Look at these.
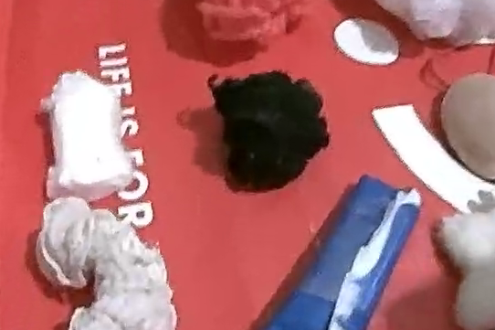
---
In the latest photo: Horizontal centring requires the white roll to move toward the right.
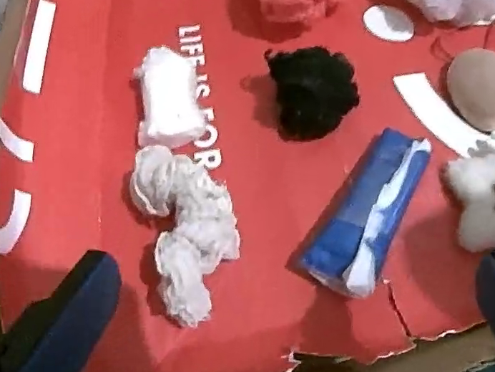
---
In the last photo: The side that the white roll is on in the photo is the left.
